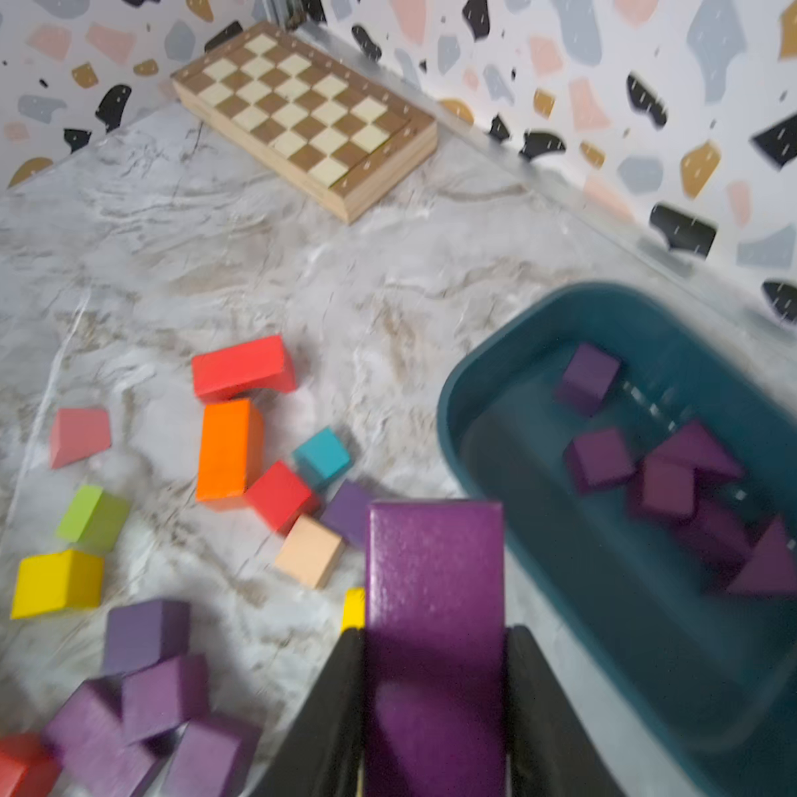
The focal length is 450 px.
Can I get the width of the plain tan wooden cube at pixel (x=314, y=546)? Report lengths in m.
~0.032 metres.

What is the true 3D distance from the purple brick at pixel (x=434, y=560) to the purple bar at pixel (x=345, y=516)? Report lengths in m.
~0.195 metres.

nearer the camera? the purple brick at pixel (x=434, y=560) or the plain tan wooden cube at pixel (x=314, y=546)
The purple brick.

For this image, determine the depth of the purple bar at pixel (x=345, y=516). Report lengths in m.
~0.271 metres.

